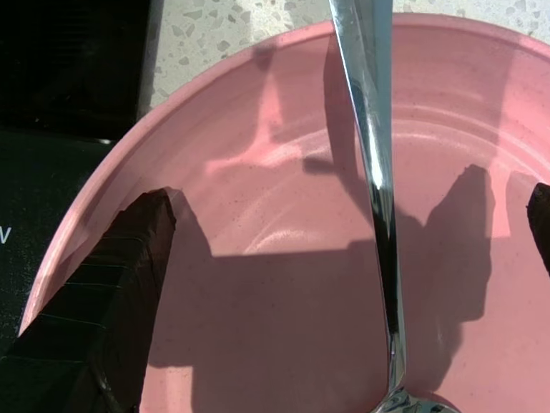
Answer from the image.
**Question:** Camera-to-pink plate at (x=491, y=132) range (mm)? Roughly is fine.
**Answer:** 144mm

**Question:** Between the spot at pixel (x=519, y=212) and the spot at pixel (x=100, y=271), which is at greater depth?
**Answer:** the spot at pixel (x=519, y=212)

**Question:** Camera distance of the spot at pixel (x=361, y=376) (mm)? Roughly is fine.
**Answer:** 144mm

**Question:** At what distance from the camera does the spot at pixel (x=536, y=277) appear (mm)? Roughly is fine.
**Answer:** 147mm

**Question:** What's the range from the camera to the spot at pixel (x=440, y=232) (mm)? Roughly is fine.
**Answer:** 146mm

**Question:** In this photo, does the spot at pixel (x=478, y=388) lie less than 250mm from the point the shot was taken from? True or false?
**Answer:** true

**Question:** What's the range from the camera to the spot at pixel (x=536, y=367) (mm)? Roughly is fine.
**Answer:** 147mm

